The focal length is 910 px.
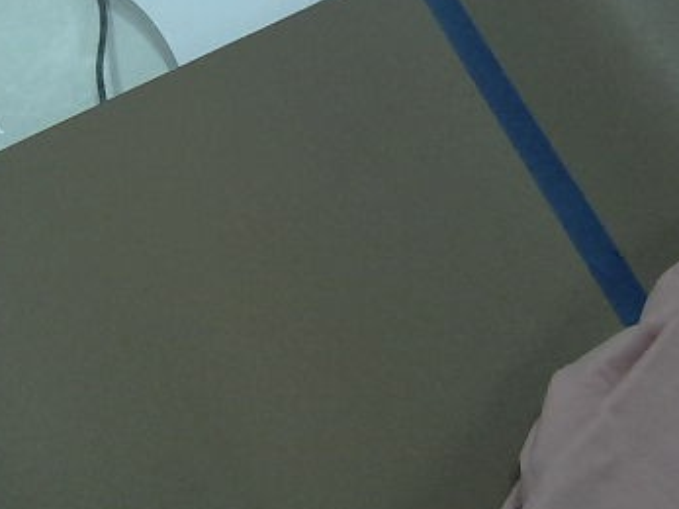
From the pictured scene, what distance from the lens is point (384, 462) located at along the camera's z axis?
0.265 meters

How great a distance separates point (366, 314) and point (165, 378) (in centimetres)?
6.6

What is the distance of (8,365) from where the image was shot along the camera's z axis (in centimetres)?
29.9

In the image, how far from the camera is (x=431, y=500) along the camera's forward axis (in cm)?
25.9

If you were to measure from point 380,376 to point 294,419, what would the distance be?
0.029 m

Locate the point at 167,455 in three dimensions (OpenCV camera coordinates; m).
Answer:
(-0.052, 0.060, 0.278)

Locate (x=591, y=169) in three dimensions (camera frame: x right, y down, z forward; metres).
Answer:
(0.078, -0.027, 0.286)

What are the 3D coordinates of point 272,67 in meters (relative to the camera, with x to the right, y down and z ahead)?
(-0.024, -0.067, 0.321)

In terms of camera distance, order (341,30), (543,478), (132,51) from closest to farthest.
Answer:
(543,478) < (341,30) < (132,51)

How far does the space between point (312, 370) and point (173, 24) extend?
252mm

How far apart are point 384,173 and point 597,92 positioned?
2.87 inches

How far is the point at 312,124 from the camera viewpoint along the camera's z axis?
0.310 m

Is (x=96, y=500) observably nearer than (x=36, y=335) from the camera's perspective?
Yes

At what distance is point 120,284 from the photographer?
0.301 meters

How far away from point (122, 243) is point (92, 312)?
2.5cm

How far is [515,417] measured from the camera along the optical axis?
0.264 m

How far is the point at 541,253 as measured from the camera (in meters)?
0.279

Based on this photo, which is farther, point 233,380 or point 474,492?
point 233,380

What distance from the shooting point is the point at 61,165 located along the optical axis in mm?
324

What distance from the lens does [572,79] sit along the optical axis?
298mm

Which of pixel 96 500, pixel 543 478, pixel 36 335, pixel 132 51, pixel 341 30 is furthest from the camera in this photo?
pixel 132 51

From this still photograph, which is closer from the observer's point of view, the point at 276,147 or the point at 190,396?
the point at 190,396
